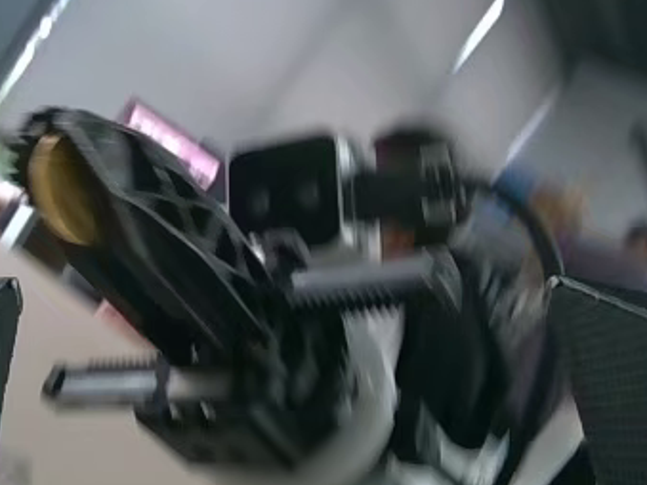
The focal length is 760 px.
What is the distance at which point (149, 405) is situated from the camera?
0.18 m

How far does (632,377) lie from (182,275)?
3.53 inches

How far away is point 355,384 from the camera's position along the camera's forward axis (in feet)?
0.68

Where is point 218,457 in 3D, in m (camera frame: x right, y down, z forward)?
(-0.028, 0.056, 0.193)

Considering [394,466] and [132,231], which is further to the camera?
[394,466]

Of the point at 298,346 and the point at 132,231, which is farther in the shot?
the point at 298,346

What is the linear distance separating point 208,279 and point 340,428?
68mm

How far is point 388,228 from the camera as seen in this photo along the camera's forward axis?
23.5 centimetres

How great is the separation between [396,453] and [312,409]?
5.3 cm

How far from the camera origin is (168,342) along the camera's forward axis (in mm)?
175

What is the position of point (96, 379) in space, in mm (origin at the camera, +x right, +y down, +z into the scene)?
(-63, 38, 201)

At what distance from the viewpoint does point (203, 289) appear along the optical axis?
15.7 cm

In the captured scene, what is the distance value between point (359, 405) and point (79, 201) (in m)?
0.10

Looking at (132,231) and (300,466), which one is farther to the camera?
(300,466)

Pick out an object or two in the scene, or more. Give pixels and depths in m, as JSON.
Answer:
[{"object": "gold coin", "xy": [62, 182], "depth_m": 0.136}]

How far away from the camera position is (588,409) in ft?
0.32

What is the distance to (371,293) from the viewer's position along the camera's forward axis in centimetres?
18.5

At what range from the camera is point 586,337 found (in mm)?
97
